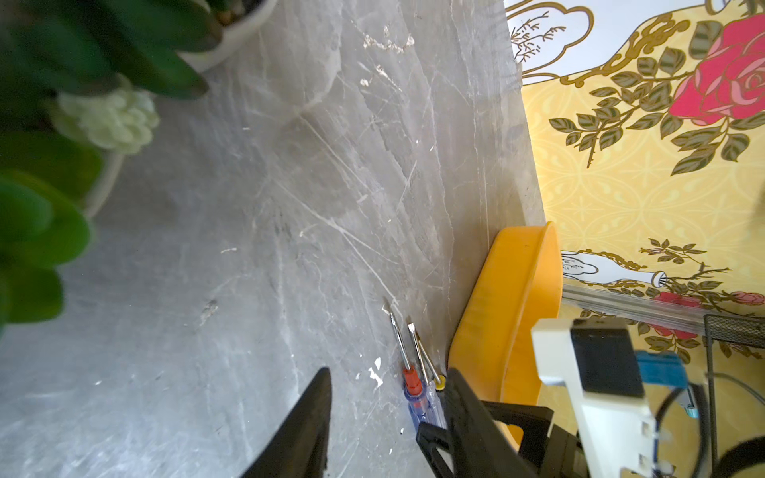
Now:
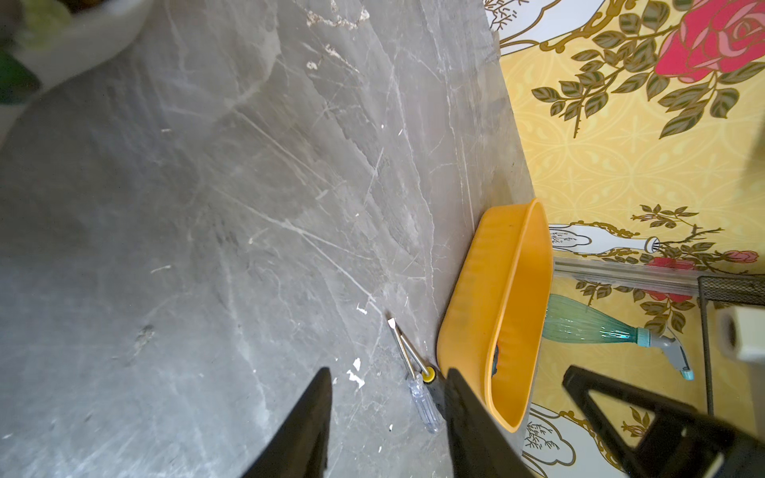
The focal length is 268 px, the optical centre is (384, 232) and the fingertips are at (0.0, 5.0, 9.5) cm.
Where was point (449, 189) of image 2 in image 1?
[469, 206]
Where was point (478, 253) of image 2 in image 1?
[493, 269]
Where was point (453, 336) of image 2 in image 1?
[465, 347]
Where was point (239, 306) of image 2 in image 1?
[286, 293]
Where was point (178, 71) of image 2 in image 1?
[261, 79]
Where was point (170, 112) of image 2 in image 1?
[251, 113]
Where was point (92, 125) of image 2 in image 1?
[192, 119]
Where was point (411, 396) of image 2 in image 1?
[423, 402]
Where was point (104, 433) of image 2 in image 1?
[169, 393]
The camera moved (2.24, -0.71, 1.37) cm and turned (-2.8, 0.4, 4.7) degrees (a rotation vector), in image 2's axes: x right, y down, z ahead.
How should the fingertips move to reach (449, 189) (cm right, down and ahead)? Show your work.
In image 1: (469, 206)
Lens distortion: small
Corrected for the turn = (469, 206) rotated by (2.8, -0.4, -4.7) degrees = (465, 186)
Shift in x = 465 - 449 = 16 px
Pixels from centre = 465 - 384 = 81 px
Depth = (focal length * move right - pixels from centre * move ahead) / shift = (268 * 2.24 - 81 * 1.37) / 16 = (600.32 - 110.97) / 16 = 489.35 / 16 = 30.6 cm
Right of the camera: about 7.4 cm
Down from the camera: about -4.6 cm
Offset = (right, down, depth) - fingertips = (7.4, -4.6, 30.6) - (0.0, 5.0, 9.5) = (7.4, -9.6, 21.1) cm
Between the fingers? no
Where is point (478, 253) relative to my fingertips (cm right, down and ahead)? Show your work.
In image 1: (493, 269)
Lens distortion: small
Corrected for the turn = (493, 269) rotated by (2.8, -0.4, -4.7) degrees = (492, 247)
Shift in x = 492 - 478 = 14 px
Pixels from centre = 492 - 384 = 108 px
Depth = (focal length * move right - pixels from centre * move ahead) / shift = (268 * 2.24 - 108 * 1.37) / 14 = (600.32 - 147.96) / 14 = 452.36 / 14 = 32.3 cm
Right of the camera = (x - centre x) * depth / focal length = (478 - 384) * 32.3 / 268 = 11.3 cm
Down from the camera = (y - centre y) * depth / focal length = (253 - 232) * 32.3 / 268 = 2.5 cm
Offset = (right, down, depth) - fingertips = (11.3, 2.5, 32.3) - (0.0, 5.0, 9.5) = (11.3, -2.5, 22.8) cm
Between the fingers? no
